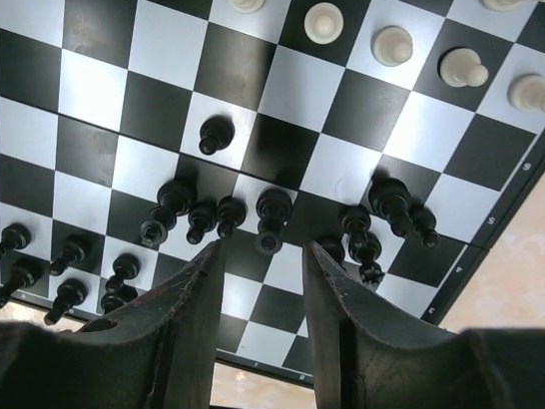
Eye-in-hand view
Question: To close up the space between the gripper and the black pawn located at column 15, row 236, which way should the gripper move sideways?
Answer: left

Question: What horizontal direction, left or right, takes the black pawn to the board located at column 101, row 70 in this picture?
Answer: right

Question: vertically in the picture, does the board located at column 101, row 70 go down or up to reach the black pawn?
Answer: down

